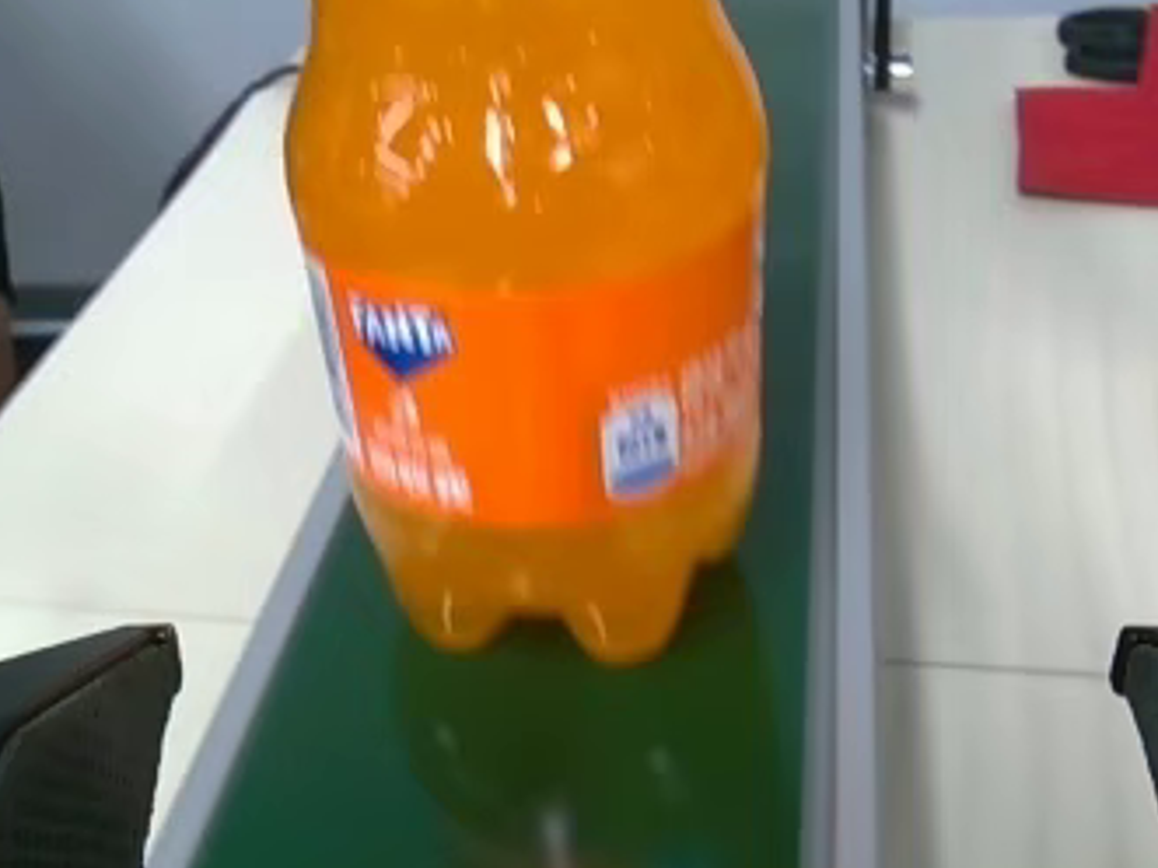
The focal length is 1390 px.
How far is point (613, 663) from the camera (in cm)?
18.9
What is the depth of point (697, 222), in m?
0.170
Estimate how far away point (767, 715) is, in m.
0.178
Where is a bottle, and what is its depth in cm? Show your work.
Location: (526, 236)
Edges: (292, 194), (767, 173)
Size in pixels = sqrt((767 - 292)^2 + (194 - 173)^2) = 475 px
Actual size ≈ 6.1 cm
Distance from the camera = focal length * actual size / size in pixels = 1390 * 6.1 / 475 = 17.9 cm
